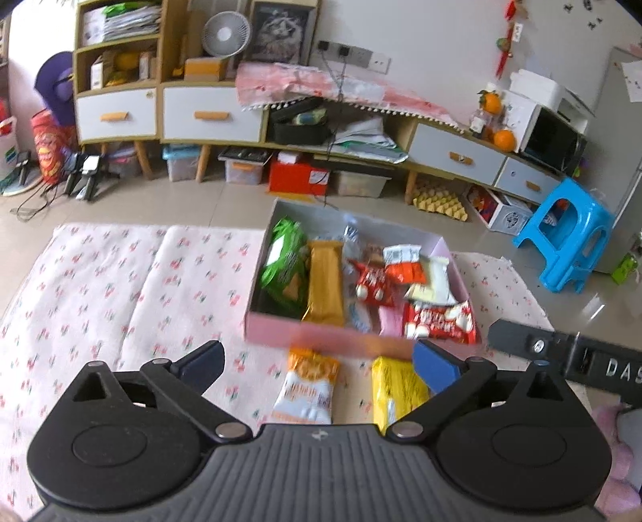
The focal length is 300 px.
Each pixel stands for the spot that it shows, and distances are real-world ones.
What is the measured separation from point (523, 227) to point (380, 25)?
3.837 feet

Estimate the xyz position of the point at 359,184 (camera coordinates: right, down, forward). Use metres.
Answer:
(0.163, -0.352, 1.153)

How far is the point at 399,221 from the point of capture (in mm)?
1134

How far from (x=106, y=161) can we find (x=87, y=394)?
1.246 metres

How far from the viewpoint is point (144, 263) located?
31.8cm

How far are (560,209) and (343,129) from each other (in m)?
1.257

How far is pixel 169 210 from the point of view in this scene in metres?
0.920

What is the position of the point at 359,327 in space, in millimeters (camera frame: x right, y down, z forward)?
(40, 53, 284)

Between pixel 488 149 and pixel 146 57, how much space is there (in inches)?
55.26

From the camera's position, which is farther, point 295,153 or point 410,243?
point 295,153

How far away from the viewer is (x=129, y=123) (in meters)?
0.816

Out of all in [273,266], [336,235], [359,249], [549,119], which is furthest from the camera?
[549,119]

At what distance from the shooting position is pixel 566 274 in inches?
38.49

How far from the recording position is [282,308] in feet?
0.924

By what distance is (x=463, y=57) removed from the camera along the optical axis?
959 mm

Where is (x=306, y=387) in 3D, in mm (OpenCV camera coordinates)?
(-10, 97, 241)

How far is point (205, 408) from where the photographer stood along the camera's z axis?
2.66 inches

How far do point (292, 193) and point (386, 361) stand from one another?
934 mm

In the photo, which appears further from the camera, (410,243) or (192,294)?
(410,243)

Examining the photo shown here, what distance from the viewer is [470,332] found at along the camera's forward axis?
0.888 ft

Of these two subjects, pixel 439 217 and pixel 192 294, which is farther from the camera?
pixel 439 217

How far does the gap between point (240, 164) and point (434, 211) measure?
2.782ft

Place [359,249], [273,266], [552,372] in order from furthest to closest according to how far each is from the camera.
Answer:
[359,249] → [273,266] → [552,372]
